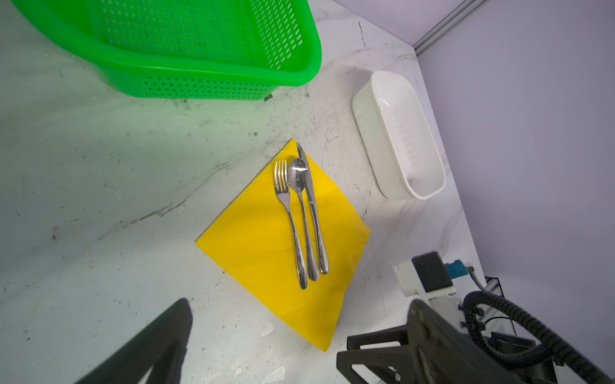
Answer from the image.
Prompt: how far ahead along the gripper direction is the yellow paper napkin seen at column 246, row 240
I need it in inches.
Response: roughly 5.9 in

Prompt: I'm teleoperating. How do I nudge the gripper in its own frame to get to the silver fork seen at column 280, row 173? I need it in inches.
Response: left by 1.1 in, down by 1.3 in, forward by 8.9 in

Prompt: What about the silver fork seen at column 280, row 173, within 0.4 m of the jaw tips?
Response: yes

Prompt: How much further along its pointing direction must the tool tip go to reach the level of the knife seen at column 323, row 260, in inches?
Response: roughly 6.8 in

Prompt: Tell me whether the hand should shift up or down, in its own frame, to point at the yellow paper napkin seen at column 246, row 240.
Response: down

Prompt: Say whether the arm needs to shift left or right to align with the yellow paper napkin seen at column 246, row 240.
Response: left

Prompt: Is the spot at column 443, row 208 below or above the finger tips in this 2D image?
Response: above

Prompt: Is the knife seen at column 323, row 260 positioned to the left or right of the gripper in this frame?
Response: right

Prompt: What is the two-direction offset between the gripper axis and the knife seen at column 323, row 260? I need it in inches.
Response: right by 1.3 in, down by 5.4 in

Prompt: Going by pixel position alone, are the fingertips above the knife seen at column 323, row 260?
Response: no

